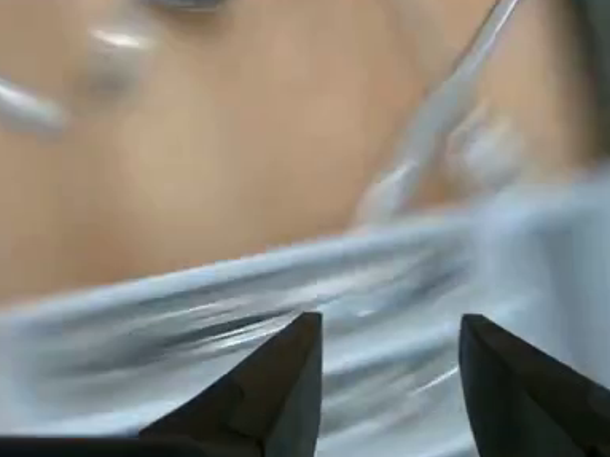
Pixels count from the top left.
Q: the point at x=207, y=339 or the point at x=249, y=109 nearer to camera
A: the point at x=207, y=339
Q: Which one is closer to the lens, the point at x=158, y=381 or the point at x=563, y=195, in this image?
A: the point at x=158, y=381
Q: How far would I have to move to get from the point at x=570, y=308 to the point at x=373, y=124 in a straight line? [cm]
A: roughly 17.5cm
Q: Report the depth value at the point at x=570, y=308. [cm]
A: roughly 32.2cm
